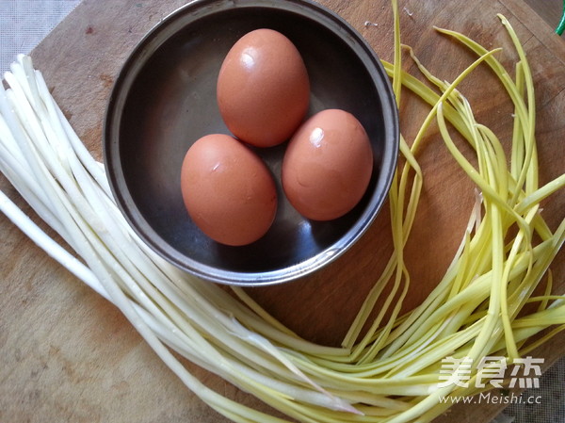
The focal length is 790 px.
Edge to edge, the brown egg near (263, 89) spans 1.7 in.
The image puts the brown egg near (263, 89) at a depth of 14.8 in.
